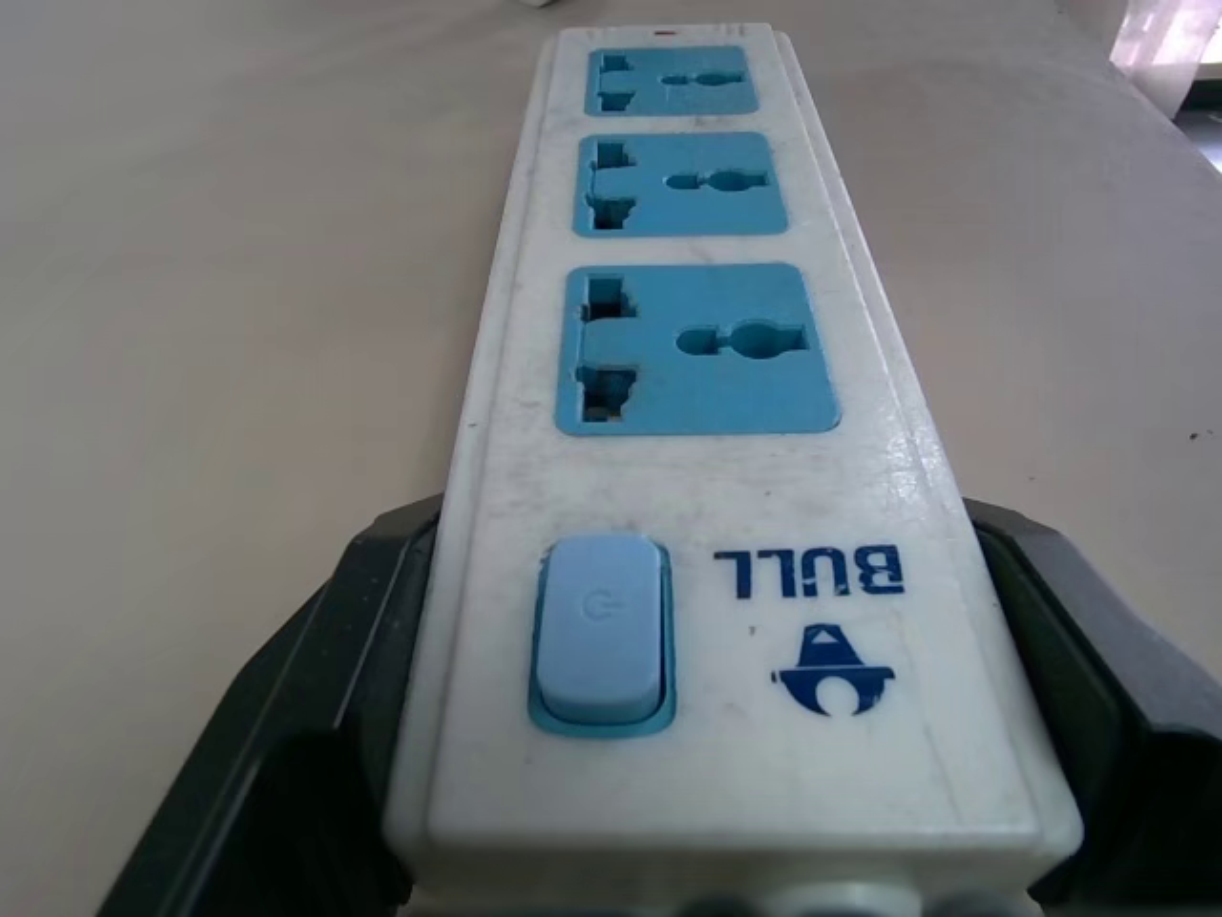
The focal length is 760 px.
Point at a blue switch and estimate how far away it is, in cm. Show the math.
Pixel: (602, 635)
Edges: (601, 535), (601, 736)
Size in pixels = 736 - 535 = 201 px
True size: about 1.8 cm
Depth = focal length * true size / size in pixels = 760 * 1.8 / 201 = 6.8 cm
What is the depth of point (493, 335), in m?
0.098
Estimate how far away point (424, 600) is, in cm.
7.4
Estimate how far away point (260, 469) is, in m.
0.119
